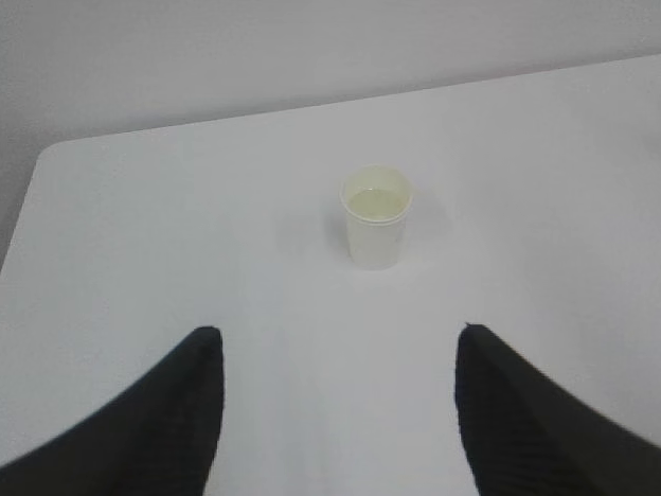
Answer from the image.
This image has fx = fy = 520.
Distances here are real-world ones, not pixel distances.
Straight-line distance, the point at <272, 277> to the point at <536, 446>: 450 millimetres.
The range from the camera to the point at <536, 446> is 83 millimetres.
From the viewpoint of this photo, the point at <614, 444> is 75 millimetres away.
The estimated depth of the point at <602, 405> from the camera is 424 millimetres.
